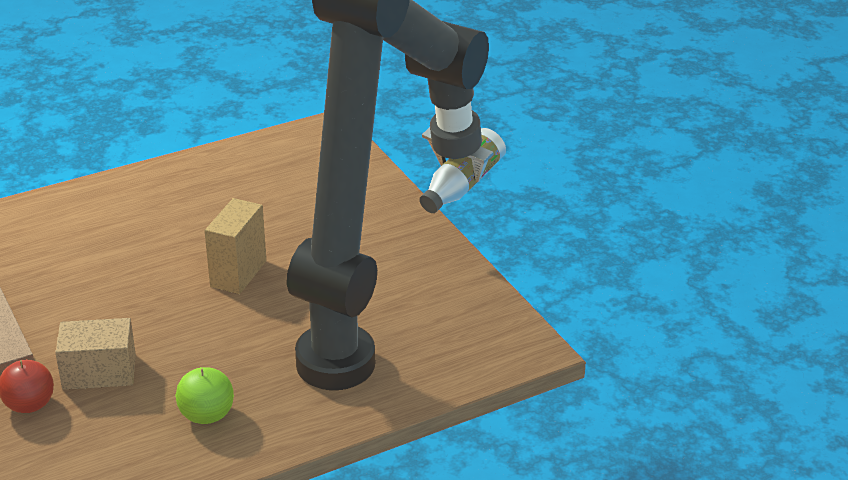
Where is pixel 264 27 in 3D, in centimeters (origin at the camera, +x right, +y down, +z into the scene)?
(-43.0, -57.3, 397.2)

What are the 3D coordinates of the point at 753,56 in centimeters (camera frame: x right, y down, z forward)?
(86.2, -48.0, 385.6)

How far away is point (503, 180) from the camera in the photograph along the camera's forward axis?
3372 millimetres

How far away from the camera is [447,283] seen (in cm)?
198.5

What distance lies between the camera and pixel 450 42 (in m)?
1.81

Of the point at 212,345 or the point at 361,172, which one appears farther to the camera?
the point at 212,345

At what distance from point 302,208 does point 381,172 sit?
147 mm

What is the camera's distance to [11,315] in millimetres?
1890

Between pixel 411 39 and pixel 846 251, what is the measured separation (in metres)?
1.73

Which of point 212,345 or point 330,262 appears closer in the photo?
point 330,262

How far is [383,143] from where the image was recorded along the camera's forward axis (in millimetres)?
3498

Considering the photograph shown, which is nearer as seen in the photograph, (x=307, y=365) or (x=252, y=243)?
(x=307, y=365)

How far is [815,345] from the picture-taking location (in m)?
2.90

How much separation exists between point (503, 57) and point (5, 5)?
1.39 m

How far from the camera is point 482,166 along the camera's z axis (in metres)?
1.97

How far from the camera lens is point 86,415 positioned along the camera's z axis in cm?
177.0

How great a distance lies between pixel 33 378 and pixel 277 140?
66.5 cm
